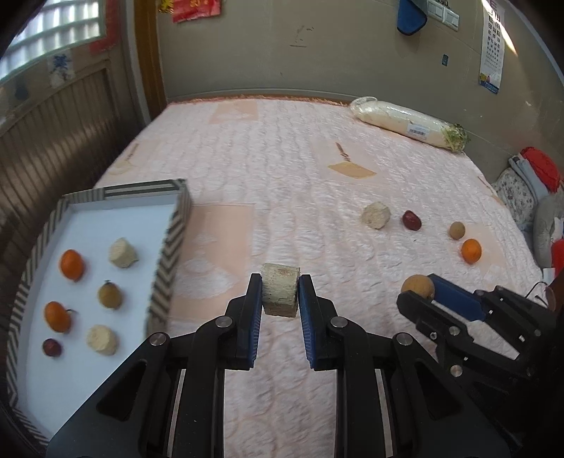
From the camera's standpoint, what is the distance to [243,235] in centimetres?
21.5

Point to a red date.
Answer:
[52,347]

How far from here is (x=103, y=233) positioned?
7.96 inches

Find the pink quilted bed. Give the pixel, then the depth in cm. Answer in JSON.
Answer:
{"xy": [282, 158], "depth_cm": 30.8}

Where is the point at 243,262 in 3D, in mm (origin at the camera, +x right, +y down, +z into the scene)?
(-32, 30, 195)

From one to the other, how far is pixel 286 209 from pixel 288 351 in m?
0.15

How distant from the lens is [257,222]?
0.745ft

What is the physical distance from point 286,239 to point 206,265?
8.1cm

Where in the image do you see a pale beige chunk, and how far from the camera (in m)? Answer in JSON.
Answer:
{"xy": [280, 294], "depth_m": 0.113}

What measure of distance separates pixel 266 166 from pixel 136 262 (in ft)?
0.68

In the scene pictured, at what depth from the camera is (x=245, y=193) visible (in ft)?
0.84

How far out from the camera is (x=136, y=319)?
0.15 metres

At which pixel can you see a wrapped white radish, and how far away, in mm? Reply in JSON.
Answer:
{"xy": [409, 123], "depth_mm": 377}

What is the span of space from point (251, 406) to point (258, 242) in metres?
0.15

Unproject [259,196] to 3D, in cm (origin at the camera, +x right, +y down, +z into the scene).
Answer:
(-2.2, -4.0, 25.2)

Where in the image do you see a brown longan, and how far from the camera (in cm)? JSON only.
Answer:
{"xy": [110, 296], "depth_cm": 14.1}

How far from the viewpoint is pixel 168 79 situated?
1.792ft

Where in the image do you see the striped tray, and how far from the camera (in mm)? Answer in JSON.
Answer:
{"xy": [169, 246], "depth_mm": 170}

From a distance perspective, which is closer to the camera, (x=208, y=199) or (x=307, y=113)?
(x=208, y=199)

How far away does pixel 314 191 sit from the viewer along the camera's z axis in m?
0.27

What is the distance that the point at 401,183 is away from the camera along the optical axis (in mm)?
294

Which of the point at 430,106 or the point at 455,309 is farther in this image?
the point at 430,106
